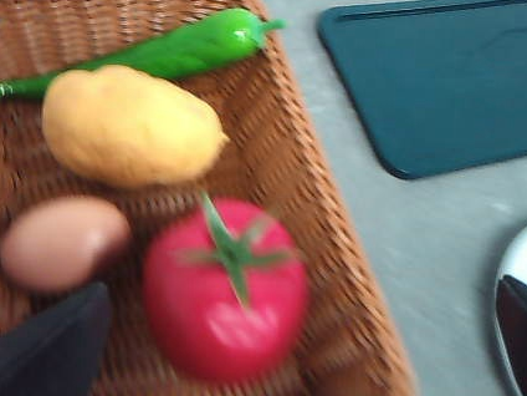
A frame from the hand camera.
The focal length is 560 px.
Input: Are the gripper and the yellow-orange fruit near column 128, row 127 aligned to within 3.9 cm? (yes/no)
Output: No.
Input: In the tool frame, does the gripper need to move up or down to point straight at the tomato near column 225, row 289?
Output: Down.
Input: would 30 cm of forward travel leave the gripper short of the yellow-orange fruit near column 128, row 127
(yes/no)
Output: No.
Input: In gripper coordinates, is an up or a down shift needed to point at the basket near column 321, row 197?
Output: Down.
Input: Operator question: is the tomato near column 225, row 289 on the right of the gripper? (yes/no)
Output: No.
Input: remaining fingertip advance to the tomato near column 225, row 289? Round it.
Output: 10 cm.
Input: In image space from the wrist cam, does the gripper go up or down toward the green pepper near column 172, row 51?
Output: Up.
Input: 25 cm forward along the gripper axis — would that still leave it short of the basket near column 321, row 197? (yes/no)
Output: No.
